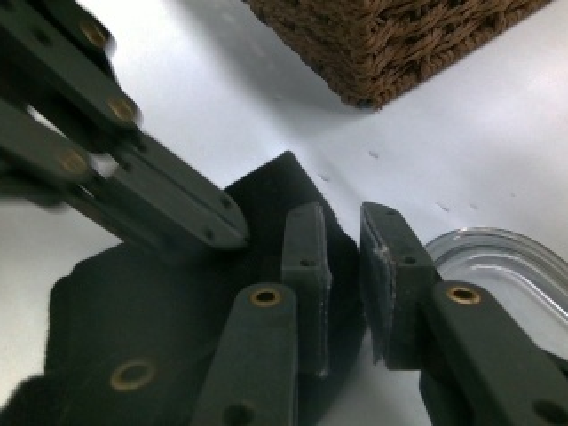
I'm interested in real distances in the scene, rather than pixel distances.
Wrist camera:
distance pixel (x=291, y=167) to pixel (x=217, y=100): 8.0 centimeters
distance pixel (x=6, y=155) to pixel (x=451, y=155): 14.1 centimeters
distance pixel (x=80, y=224) to pixel (x=94, y=23): 8.8 centimeters
depth to pixel (x=217, y=100): 18.6 centimeters
camera range to pixel (x=94, y=23): 10.7 centimeters
